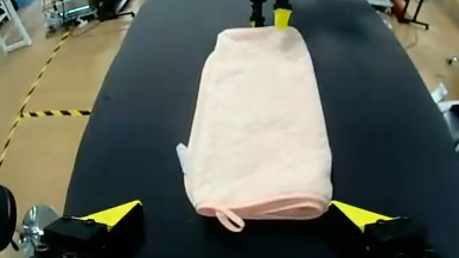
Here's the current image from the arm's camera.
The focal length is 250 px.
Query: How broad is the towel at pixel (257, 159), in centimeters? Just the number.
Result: 19.1
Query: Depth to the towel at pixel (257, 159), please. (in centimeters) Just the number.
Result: 30.4
